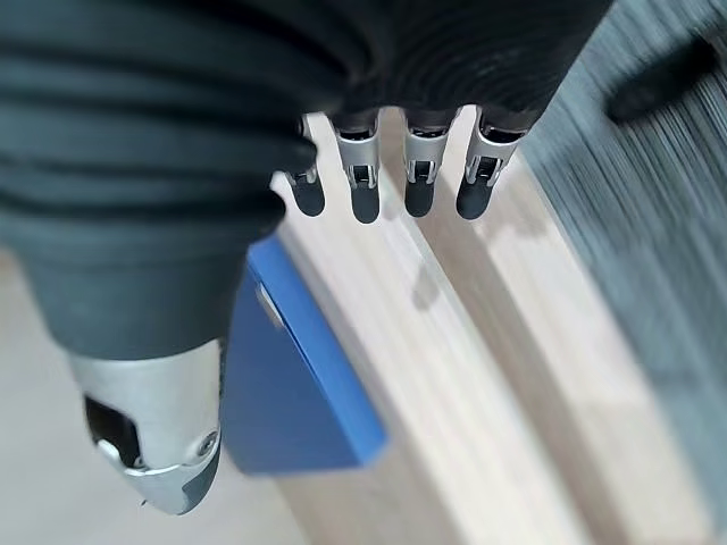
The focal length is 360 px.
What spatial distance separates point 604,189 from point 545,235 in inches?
4.53

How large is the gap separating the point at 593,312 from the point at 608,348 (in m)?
0.060

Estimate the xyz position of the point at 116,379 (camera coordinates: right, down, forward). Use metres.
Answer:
(-0.037, 0.015, 0.058)

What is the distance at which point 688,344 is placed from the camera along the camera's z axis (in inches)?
21.53

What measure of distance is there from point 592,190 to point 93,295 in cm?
67.8

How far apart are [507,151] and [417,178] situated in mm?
45

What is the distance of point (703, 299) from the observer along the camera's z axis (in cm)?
52.3

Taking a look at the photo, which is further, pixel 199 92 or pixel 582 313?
pixel 582 313

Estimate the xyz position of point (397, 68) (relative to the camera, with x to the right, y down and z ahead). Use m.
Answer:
(0.009, -0.039, 0.063)

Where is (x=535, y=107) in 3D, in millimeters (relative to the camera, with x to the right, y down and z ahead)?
(45, -44, 86)

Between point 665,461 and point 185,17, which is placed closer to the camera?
point 185,17

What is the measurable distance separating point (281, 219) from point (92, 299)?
3.4 cm

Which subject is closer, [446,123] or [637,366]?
[446,123]

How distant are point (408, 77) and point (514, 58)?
0.062 ft

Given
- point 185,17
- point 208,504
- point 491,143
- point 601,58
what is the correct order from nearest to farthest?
point 185,17, point 491,143, point 208,504, point 601,58

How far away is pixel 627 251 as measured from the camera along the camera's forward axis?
0.559 m

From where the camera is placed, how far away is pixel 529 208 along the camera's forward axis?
1.818 ft

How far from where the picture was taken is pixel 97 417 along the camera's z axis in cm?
6.4

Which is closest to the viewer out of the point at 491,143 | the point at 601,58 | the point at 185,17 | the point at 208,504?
the point at 185,17

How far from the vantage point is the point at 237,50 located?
0.143 feet

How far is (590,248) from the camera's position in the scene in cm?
58.2

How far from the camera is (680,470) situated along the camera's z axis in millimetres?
544

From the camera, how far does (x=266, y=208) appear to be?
6.1 centimetres
